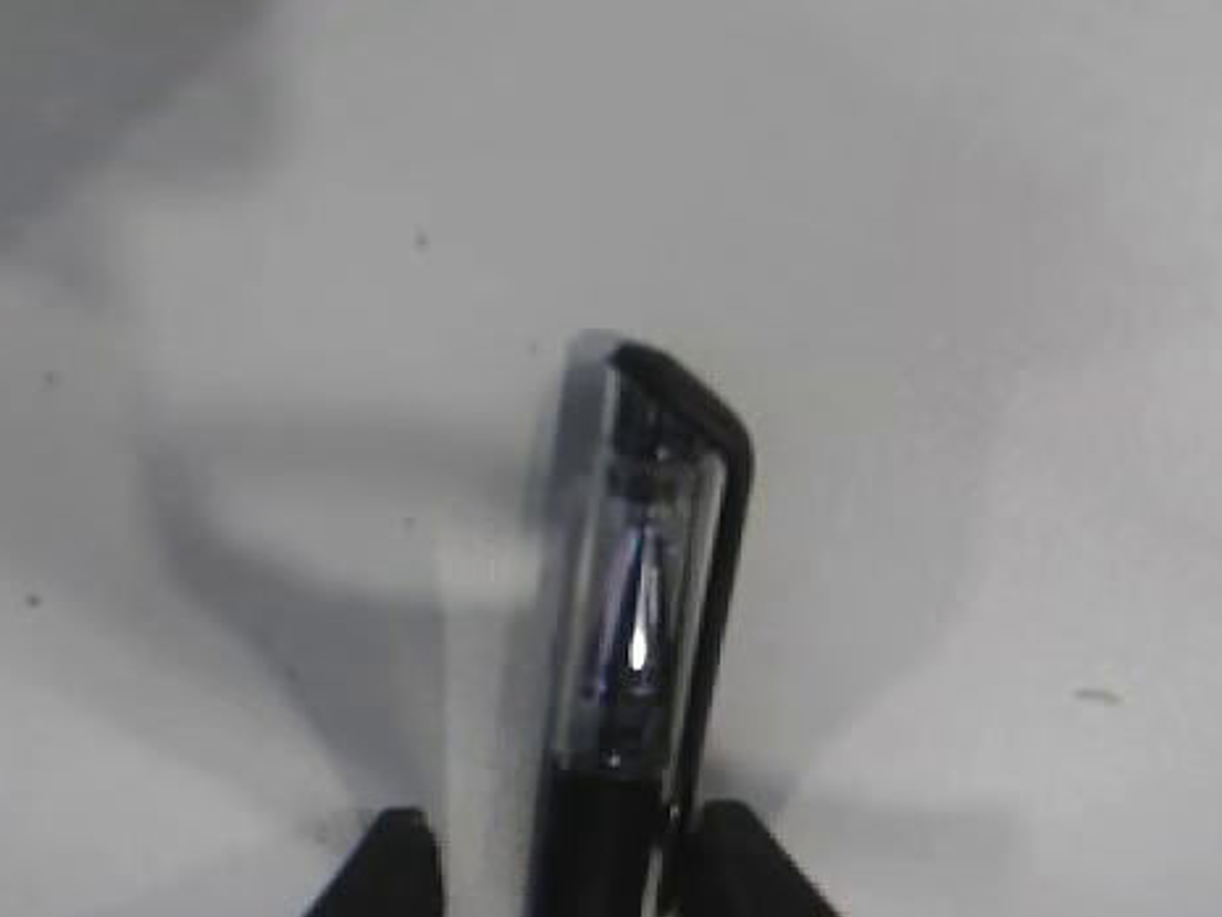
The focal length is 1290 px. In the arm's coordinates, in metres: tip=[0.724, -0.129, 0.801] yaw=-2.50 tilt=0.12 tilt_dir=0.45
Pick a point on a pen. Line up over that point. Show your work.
Pen: at (611, 863)
Spot straight below the gripper: (549, 842)
Gap right in the picture ≈ 0.006 m
Gap up in the picture ≈ 0.001 m
Picture right, in the arm's axes = (cos(yaw), sin(yaw)) = (cos(-2.50), sin(-2.50)) = (-0.801, -0.598)
Picture up, in the arm's axes = (-sin(yaw), cos(yaw)) = (0.598, -0.801)
Move = gap right × picture right + gap up × picture up = 0.006 × (-0.801, -0.598) + 0.001 × (0.598, -0.801) = (-0.004, -0.004) m
Goal = tip + move = (0.724, -0.129) + (-0.004, -0.004) = (0.720, -0.133) m
Distance to move = √((-0.004)² + (-0.004)²) = 0.006 m
Lined up before the move (within 0.02 m)? 0.006 < 0.02, so yes
